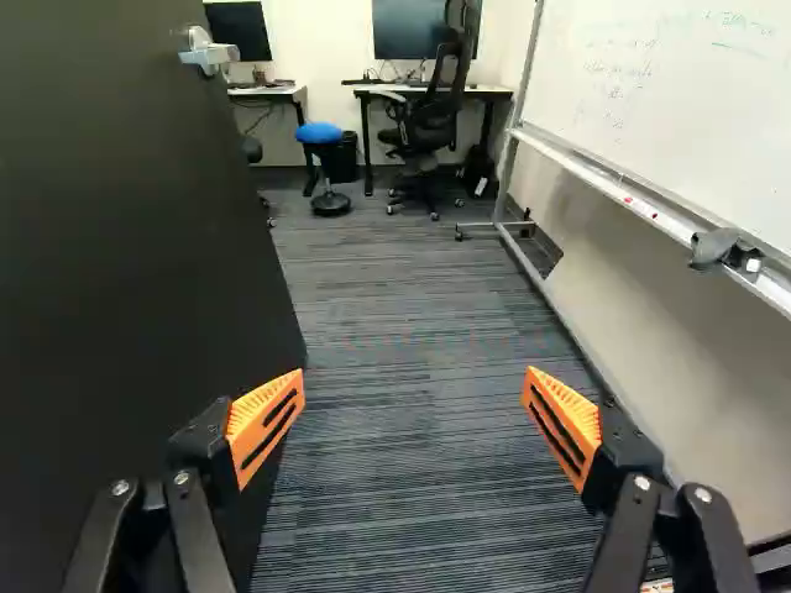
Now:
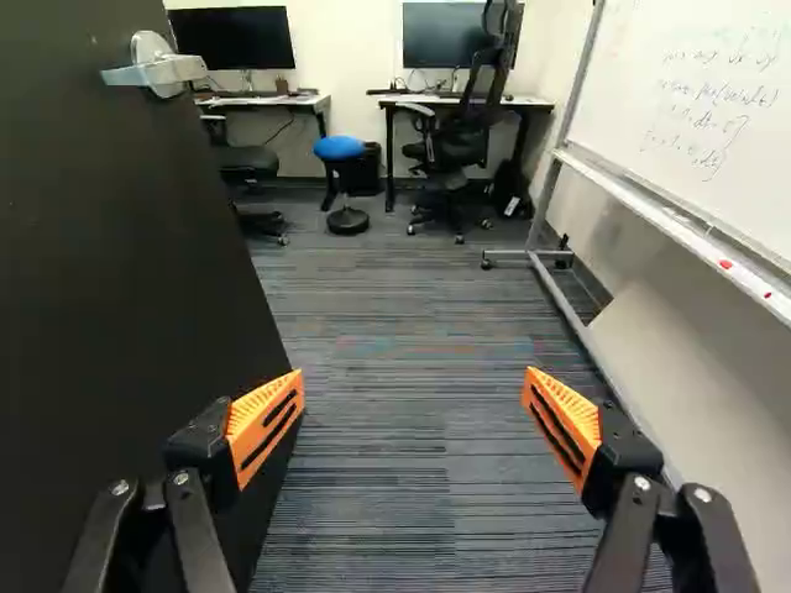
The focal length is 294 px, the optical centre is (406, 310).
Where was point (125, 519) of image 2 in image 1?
on the gripper
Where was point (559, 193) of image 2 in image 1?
[519, 170]
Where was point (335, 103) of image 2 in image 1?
[311, 93]
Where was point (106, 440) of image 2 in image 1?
[191, 308]
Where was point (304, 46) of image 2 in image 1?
[280, 40]
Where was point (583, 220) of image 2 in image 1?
[541, 193]
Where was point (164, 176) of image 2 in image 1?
[213, 131]
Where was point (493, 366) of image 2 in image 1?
[467, 315]
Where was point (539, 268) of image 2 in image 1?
[506, 237]
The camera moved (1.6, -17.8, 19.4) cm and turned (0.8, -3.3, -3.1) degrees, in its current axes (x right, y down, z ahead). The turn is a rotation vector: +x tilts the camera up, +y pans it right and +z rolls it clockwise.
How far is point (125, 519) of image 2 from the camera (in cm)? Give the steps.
In image 1: it moves with the camera, so can't triangulate
Depth by eye ≈ 9.2 cm
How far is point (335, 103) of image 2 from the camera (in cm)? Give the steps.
In image 1: (311, 93)
Lens distortion: small
With the camera's turn undone = (311, 93) rotated by (-0.8, 3.3, 3.1) degrees = (342, 98)
Disparity in x = 342 − 335 = 7 px, too small to triangulate
Depth by eye ≈ 247.1 cm
